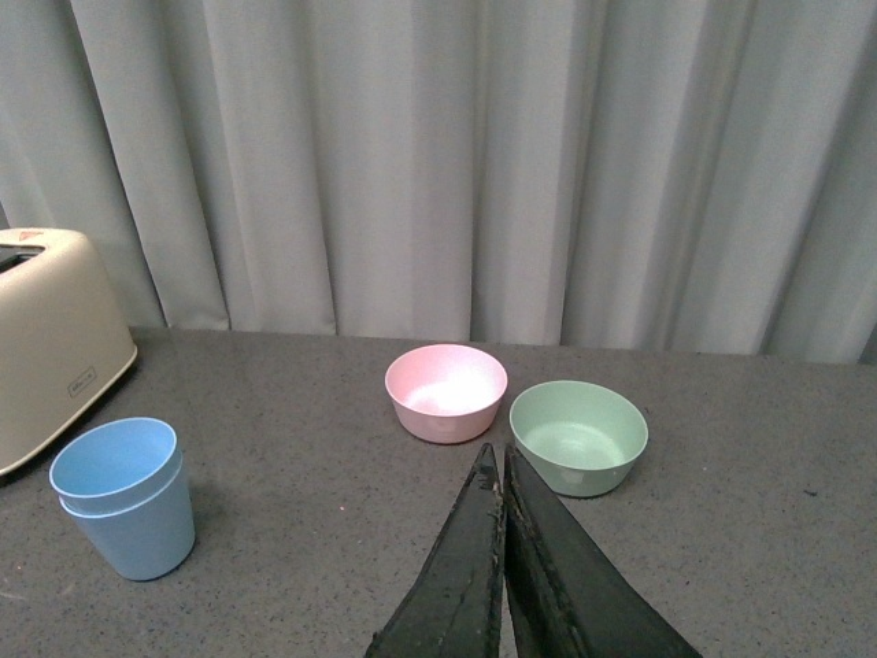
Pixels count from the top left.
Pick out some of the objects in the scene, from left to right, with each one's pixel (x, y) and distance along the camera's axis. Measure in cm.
- cream toaster: [65, 337]; 52.2 cm
- blue plastic cup: [124, 483]; 39.6 cm
- pink bowl: [446, 394]; 58.5 cm
- green bowl: [583, 437]; 52.5 cm
- gray curtain: [665, 174]; 57.3 cm

